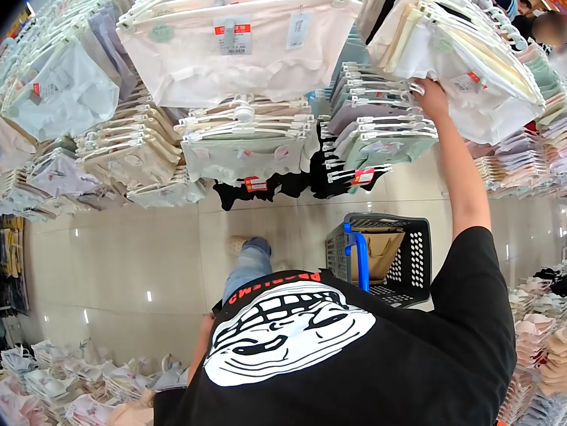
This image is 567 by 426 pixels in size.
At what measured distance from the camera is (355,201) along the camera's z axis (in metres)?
1.56

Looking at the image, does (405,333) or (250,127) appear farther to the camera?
(250,127)

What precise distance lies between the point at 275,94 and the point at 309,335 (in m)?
0.41

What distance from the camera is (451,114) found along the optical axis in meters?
0.41

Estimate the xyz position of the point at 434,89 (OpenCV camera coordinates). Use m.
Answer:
(0.311, -0.273, 0.365)

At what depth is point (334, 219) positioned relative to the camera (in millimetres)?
1440

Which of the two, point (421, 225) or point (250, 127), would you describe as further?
point (421, 225)

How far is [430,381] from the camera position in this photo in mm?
121

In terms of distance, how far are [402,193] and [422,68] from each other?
1156 millimetres

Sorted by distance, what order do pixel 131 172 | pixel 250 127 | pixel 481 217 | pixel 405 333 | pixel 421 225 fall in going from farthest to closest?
pixel 421 225 → pixel 131 172 → pixel 250 127 → pixel 481 217 → pixel 405 333

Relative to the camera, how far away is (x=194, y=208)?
136.5 centimetres

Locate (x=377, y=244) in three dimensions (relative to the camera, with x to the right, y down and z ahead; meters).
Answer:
(0.449, 0.147, 1.044)

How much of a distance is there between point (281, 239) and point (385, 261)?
0.61 metres

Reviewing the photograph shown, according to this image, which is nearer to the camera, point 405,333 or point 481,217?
point 405,333

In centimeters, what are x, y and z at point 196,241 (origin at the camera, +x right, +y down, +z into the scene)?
(-52.6, 16.7, 133.3)

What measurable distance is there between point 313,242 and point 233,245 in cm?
47.0

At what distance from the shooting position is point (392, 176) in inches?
54.01

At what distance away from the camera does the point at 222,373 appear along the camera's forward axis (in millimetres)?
195

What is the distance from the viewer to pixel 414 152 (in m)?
0.62

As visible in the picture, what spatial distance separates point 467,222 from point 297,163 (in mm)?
478

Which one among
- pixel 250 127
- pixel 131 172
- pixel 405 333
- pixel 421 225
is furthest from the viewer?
pixel 421 225

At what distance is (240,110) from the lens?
16.49 inches

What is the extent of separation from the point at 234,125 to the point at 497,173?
134.7cm
